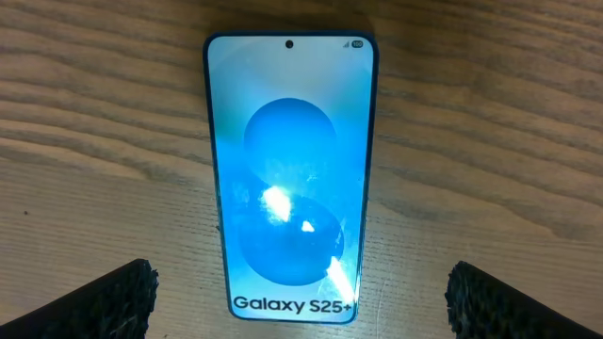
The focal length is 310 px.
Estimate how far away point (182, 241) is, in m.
0.173
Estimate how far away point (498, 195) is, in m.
0.158
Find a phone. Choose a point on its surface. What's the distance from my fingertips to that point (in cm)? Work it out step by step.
Where the fingertips would meet: pixel (300, 278), depth ~ 9.5 cm
Phone: pixel (292, 80), depth ~ 13.3 cm
Forward = object depth - fingertip depth = 13.3 - 9.5 = 3.8 cm
Right of the fingertips ~ -0.4 cm
Down from the fingertips ~ -7.3 cm
Straight-line distance = sqrt(forward**2 + right**2 + down**2) = sqrt(3.8**2 + (-0.4)**2 + (-7.3)**2) = 8.2 cm
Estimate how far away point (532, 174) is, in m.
0.154
